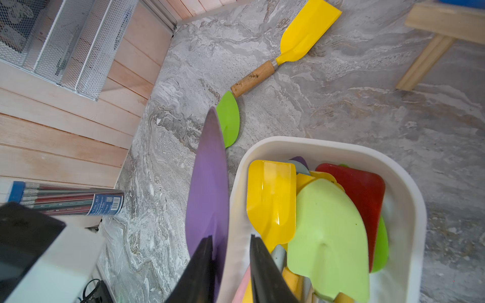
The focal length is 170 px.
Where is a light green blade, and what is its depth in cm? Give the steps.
Position in the image: (228, 109)
Opposite edges: (223, 95), (235, 141)
Size in pixels = √((235 - 223)² + (141 - 95)²) = 48 px
Real size ≈ 9.2 cm
Distance from the camera = focal length · real size / size in pixels = 170 · 9.2 / 48 = 32.6 cm
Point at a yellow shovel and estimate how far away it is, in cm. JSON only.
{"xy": [317, 16], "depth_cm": 25.9}
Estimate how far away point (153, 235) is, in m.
0.370
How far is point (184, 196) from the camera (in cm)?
34.7
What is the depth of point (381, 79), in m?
0.211
